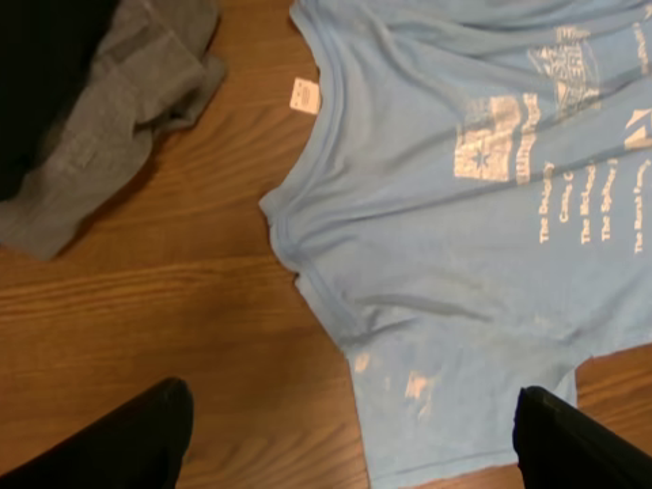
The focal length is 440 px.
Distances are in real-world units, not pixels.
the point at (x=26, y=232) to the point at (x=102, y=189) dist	7 cm.
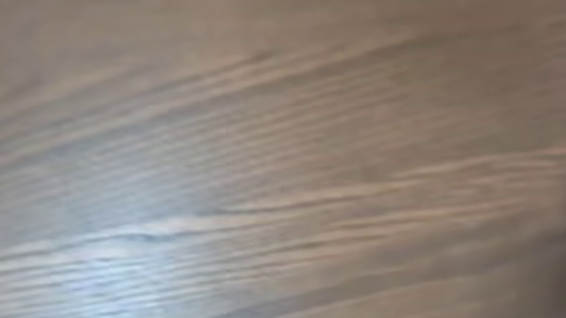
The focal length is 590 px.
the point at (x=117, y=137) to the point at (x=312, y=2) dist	22 cm.
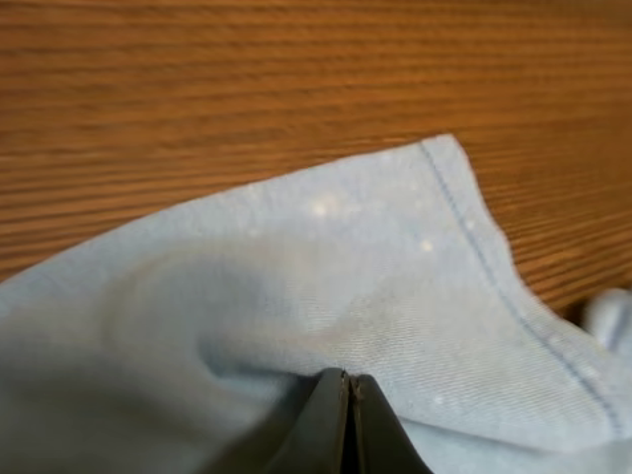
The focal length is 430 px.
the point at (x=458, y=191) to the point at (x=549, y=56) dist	12 cm.
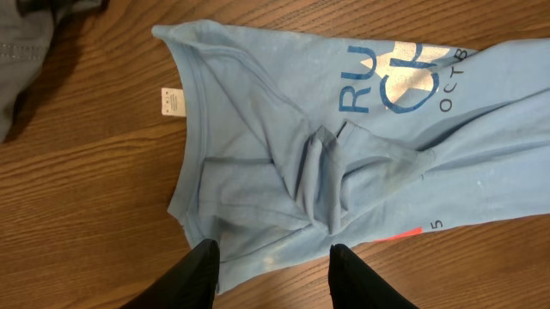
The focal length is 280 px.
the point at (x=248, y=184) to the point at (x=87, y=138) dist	17 cm.
